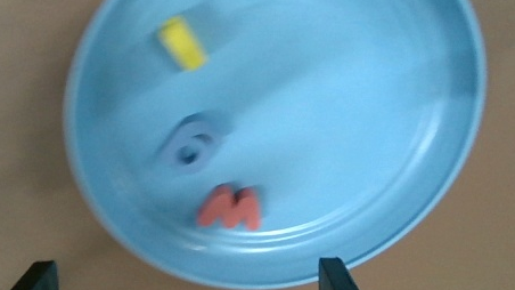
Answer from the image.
Operator: Determine whether the blue plate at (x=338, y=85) is positioned to the right of the gripper in the frame.
Robot: Yes
Operator: If the gripper moves 20 cm in the direction it points, is it still short of the blue plate, or not?
Robot: No
Operator: Which one, up or down in the camera frame, makes the tool point straight at the blue plate?
Robot: Looks like up.
